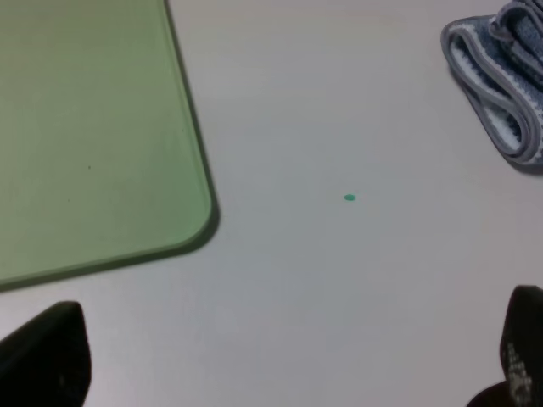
Suppose someone pokes the towel @ (501, 76) so it slides left in the picture; does it go away from the centre or toward the centre of the frame?
Answer:
toward the centre
Which side should I shove the tray @ (86, 127) from, right or left, so it slides out of the frame across the more distant side edge?
Answer:
left
Suppose the image were accidentally flipped left-to-right. On which side of centre would the tray @ (86, 127) then be, right or left?
Answer:
right
